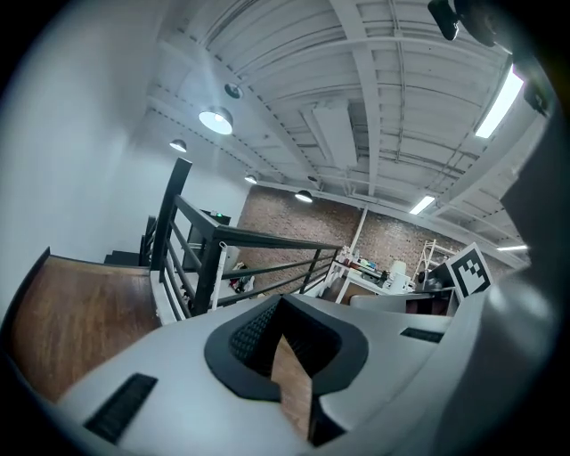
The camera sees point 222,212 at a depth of 6.49 m.
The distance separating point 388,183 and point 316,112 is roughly 2.95 m.
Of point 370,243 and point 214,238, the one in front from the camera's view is point 214,238.
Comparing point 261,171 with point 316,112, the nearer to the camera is point 316,112.
